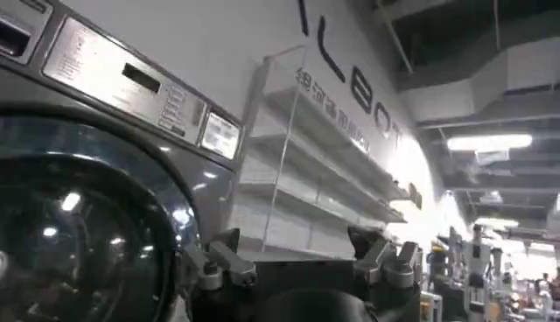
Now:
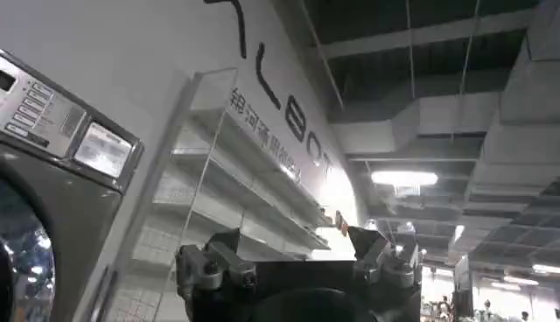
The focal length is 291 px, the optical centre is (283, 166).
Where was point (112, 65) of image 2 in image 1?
[194, 61]
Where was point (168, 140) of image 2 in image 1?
[246, 125]
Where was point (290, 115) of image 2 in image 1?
[356, 87]
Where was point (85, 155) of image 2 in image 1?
[208, 141]
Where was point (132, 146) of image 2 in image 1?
[239, 130]
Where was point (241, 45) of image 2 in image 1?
[303, 20]
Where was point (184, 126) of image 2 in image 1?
[259, 109]
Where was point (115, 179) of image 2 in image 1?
[230, 160]
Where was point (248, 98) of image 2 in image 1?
[314, 75]
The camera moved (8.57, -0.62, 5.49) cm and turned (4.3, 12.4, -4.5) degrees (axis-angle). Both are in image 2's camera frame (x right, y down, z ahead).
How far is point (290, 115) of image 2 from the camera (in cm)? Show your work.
In image 1: (356, 87)
Lens distortion: small
Corrected for the turn = (356, 87) rotated by (-4.3, -12.4, 4.5) degrees = (296, 115)
Parallax in x = 296 - 290 = 6 px, too small to triangulate
Depth ≈ 399.7 cm
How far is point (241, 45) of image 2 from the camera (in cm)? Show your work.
In image 1: (303, 20)
Lens distortion: small
Corrected for the turn = (303, 20) rotated by (-4.3, -12.4, 4.5) degrees = (250, 45)
Parallax in x = 250 - 241 = 9 px, too small to triangulate
Depth ≈ 284.4 cm
